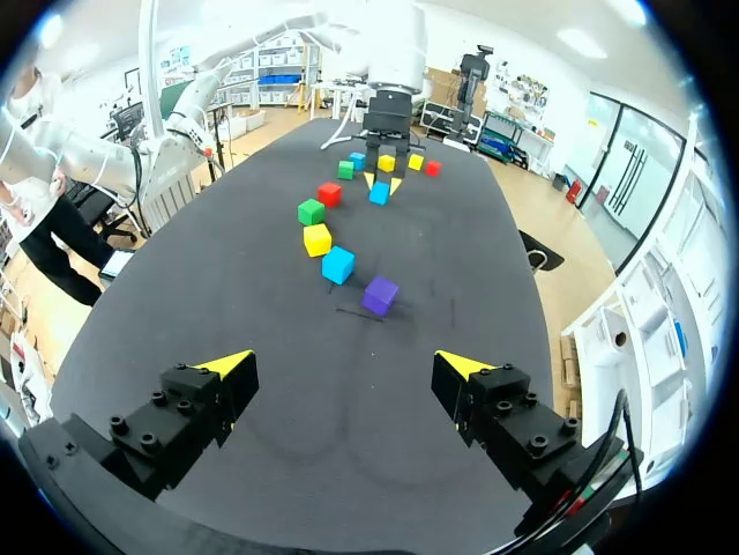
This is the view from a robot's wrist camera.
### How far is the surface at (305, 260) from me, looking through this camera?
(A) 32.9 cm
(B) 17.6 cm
(A)

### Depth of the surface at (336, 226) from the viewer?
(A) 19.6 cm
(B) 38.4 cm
(B)

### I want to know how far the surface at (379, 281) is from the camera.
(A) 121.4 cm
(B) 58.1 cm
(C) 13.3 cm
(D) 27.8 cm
(D)

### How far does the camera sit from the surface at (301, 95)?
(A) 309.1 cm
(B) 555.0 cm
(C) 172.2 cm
(A)

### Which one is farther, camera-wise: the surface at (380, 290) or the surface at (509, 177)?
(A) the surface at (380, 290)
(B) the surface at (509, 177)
(B)

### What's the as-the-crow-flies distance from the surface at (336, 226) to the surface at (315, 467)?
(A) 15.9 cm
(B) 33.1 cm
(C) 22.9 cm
(B)

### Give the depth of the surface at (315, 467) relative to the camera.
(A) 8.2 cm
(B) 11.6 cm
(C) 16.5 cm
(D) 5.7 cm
(C)

